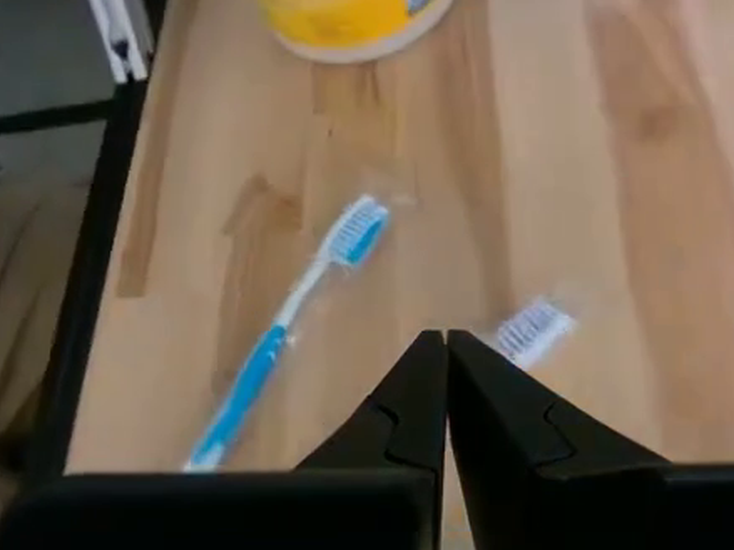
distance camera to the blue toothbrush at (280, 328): 221 mm
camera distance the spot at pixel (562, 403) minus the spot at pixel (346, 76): -194 mm
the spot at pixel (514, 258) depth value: 210 mm
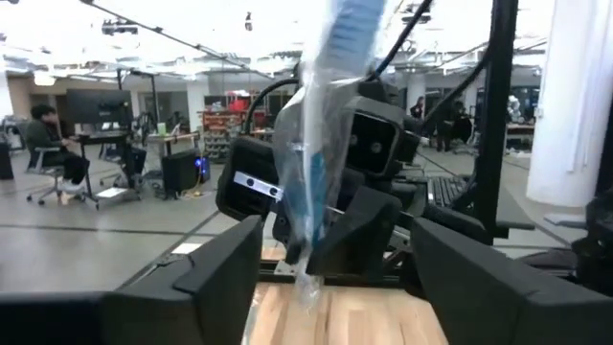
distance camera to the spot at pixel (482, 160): 548 mm
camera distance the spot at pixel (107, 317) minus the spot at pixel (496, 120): -490 mm
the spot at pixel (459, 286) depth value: 77 mm
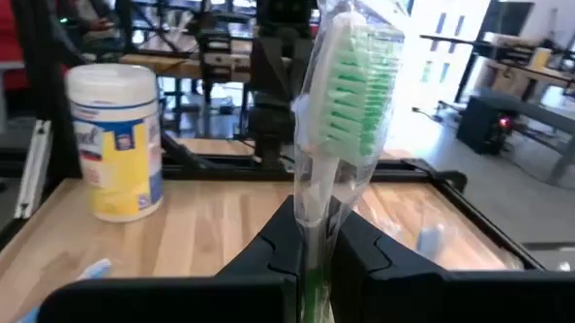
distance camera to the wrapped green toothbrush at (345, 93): 78 mm
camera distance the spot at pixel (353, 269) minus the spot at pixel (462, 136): -3178 mm
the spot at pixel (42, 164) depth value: 474 mm
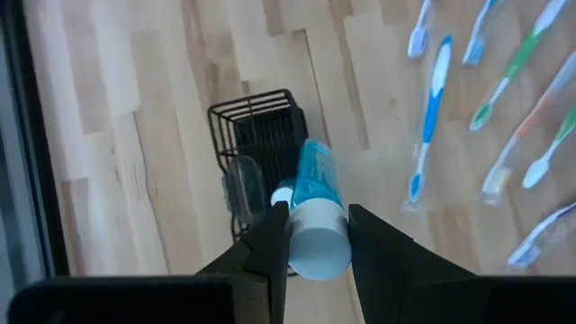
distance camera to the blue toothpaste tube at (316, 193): 107 mm
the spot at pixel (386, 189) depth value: 326 mm
